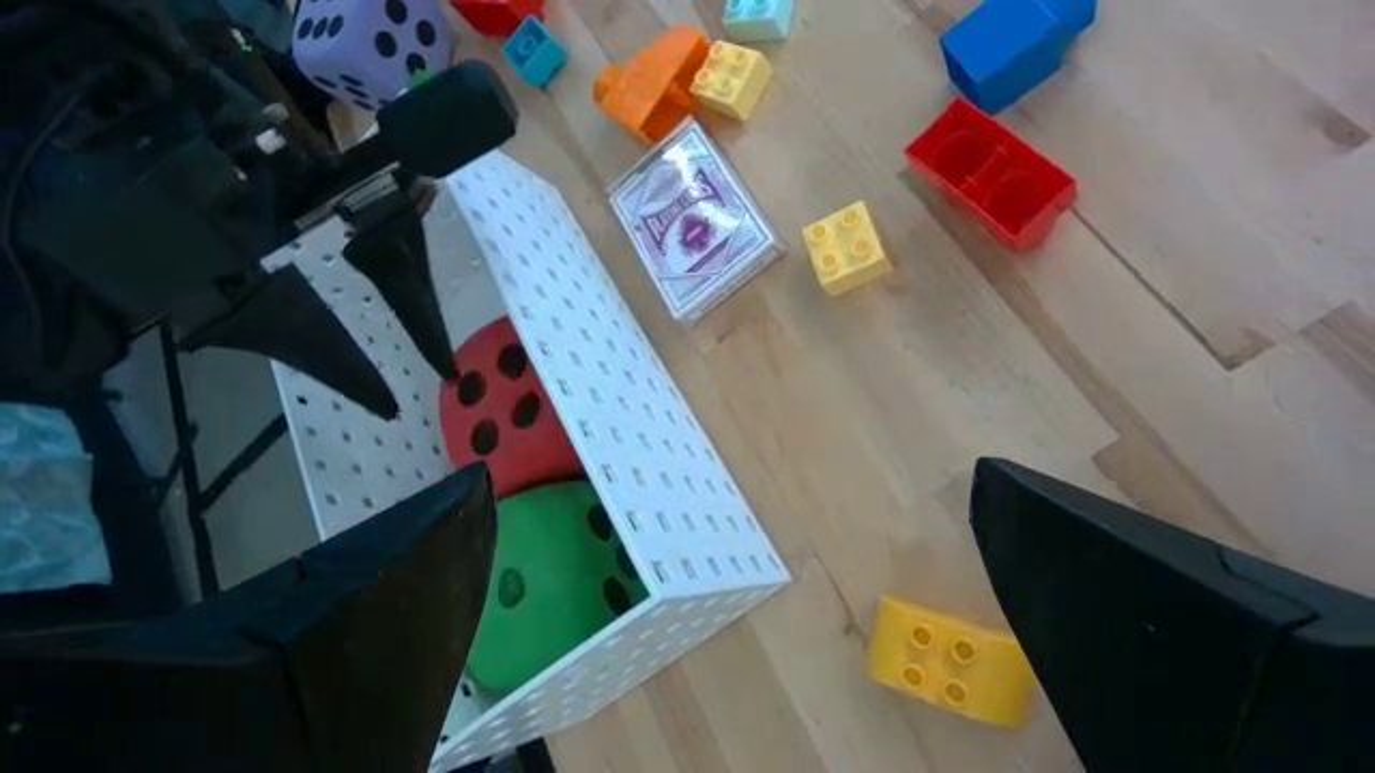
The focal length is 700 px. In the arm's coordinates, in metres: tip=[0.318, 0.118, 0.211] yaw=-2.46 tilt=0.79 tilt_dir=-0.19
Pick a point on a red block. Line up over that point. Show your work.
Red block: at (976, 159)
Going straight down, the gripper lands at: (999, 524)
Offset right in the picture ≈ 0.010 m (as if seen from straight overhead; perspective puts the point's pixel left of the landing spot)
Offset up in the picture ≈ 0.145 m
Picture right, in the arm's axes = (cos(yaw), sin(yaw)) = (cos(-2.46), sin(-2.46)) = (-0.777, -0.630)
Picture up, in the arm's axes = (-sin(yaw), cos(yaw)) = (0.630, -0.777)
Move = offset right × picture right + offset up × picture up = 0.010 × (-0.777, -0.630) + 0.145 × (0.630, -0.777) = (0.084, -0.119) m
Goal = tip + move = (0.318, 0.118) + (0.084, -0.119) = (0.402, -0.001) m
Length of the move = √(0.084² + (-0.119)²) = 0.146 m
Lined up to begin with (within 0.02 m)? 0.146 ≥ 0.02, so no
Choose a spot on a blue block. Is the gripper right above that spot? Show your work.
Blue block: at (538, 54)
Going straight down, the gripper lands at: (999, 524)
Offset right in the picture ≈ -0.245 m
Offset up in the picture ≈ 0.299 m
Picture right, in the arm's axes = (cos(yaw), sin(yaw)) = (cos(-2.46), sin(-2.46)) = (-0.777, -0.630)
Picture up, in the arm's axes = (-sin(yaw), cos(yaw)) = (0.630, -0.777)
Move = offset right × picture right + offset up × picture up = -0.245 × (-0.777, -0.630) + 0.299 × (0.630, -0.777) = (0.379, -0.078) m
Goal = tip + move = (0.318, 0.118) + (0.379, -0.078) = (0.697, 0.040) m
Length of the move = √(0.379² + (-0.078)²) = 0.387 m
Lined up (within 0.02 m)? 0.387 ≥ 0.02, so no
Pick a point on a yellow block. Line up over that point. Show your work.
Yellow block: at (957, 664)
Going straight down, the gripper lands at: (999, 524)
Offset right in the picture ≈ -0.016 m
Offset up in the picture ≈ -0.054 m
Picture right, in the arm's axes = (cos(yaw), sin(yaw)) = (cos(-2.46), sin(-2.46)) = (-0.777, -0.630)
Picture up, in the arm's axes = (-sin(yaw), cos(yaw)) = (0.630, -0.777)
Move = offset right × picture right + offset up × picture up = -0.016 × (-0.777, -0.630) + (-0.054) × (0.630, -0.777) = (-0.022, 0.052) m
Goal = tip + move = (0.318, 0.118) + (-0.022, 0.052) = (0.296, 0.170) m
Length of the move = √((-0.022)² + 0.052²) = 0.056 m
Lined up to begin with (within 0.02 m)? 0.056 ≥ 0.02, so no
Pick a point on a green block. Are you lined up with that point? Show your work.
Green block: at (566, 587)
Going straight down, the gripper lands at: (999, 524)
Offset right in the picture ≈ -0.155 m
Offset up in the picture ≈ -0.026 m
Picture right, in the arm's axes = (cos(yaw), sin(yaw)) = (cos(-2.46), sin(-2.46)) = (-0.777, -0.630)
Picture up, in the arm's axes = (-sin(yaw), cos(yaw)) = (0.630, -0.777)
Move = offset right × picture right + offset up × picture up = -0.155 × (-0.777, -0.630) + (-0.026) × (0.630, -0.777) = (0.104, 0.118) m
Goal = tip + move = (0.318, 0.118) + (0.104, 0.118) = (0.422, 0.236) m
Length of the move = √(0.104² + 0.118²) = 0.157 m
Lined up (within 0.02 m)? 0.157 ≥ 0.02, so no
